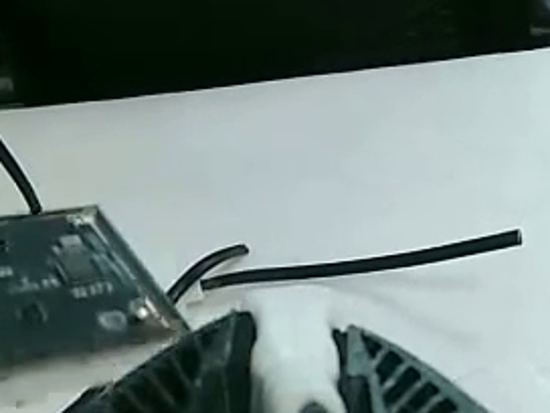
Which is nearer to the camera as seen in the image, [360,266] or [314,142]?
[360,266]

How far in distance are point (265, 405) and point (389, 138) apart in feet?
1.037

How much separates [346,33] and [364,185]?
0.229 metres

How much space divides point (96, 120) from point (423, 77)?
0.178m

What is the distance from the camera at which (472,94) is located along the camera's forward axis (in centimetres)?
43.9

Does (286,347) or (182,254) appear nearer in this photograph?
(286,347)

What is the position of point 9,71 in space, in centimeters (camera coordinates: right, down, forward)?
(-19.6, -9.9, 68.2)

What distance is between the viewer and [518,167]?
1.272ft

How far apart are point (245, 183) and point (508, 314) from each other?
0.147 m

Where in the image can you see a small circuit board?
[7, 286]

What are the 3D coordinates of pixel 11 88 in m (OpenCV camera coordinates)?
(-0.198, -0.089, 0.694)

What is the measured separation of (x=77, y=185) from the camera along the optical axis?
0.455 metres

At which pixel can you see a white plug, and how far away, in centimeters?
(278, 367), 12.0 centimeters

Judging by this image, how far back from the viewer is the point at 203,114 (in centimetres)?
48.2

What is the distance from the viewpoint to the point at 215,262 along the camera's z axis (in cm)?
37.8

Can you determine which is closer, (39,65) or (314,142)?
(314,142)

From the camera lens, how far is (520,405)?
11.17 inches

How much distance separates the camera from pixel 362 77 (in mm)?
474

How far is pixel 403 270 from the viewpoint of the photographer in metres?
0.354
